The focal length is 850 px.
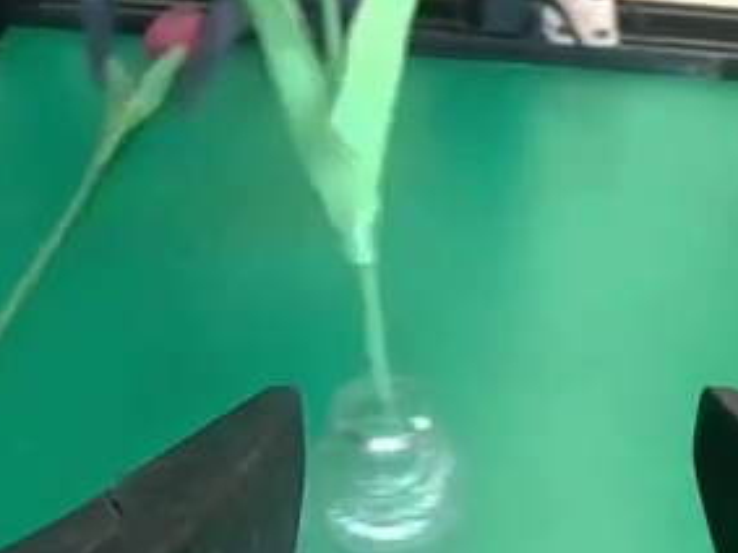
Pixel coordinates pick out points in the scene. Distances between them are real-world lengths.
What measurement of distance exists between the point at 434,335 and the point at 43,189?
0.254 m

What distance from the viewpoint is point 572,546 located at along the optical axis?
1.175 feet

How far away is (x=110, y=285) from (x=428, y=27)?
300mm

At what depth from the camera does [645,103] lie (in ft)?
1.901

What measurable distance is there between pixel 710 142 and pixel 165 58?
1.214ft

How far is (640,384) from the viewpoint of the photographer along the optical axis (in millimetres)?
416

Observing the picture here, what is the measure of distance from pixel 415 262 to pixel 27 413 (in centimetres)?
21.2

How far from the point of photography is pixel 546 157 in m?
0.539

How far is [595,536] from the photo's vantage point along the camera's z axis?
1.186 ft

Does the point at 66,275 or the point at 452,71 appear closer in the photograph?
the point at 66,275

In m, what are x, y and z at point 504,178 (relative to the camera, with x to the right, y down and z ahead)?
(0.086, -0.061, 0.525)

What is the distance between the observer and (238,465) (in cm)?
8.1

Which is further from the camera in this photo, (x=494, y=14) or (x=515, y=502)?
(x=494, y=14)

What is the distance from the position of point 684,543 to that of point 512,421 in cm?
9.4

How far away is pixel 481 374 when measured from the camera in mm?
422

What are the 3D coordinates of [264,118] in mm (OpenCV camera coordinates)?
(-67, -104, 566)

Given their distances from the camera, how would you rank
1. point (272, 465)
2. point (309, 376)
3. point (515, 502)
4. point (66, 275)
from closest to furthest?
point (272, 465) → point (515, 502) → point (309, 376) → point (66, 275)

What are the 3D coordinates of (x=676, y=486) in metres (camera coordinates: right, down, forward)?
(0.142, 0.096, 0.377)

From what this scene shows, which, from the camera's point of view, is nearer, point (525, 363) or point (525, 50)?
point (525, 363)

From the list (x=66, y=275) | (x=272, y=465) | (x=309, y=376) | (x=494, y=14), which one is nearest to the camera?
(x=272, y=465)

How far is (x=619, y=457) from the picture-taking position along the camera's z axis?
388 millimetres

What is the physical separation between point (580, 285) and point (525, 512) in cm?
14.4

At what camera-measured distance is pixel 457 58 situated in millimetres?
615
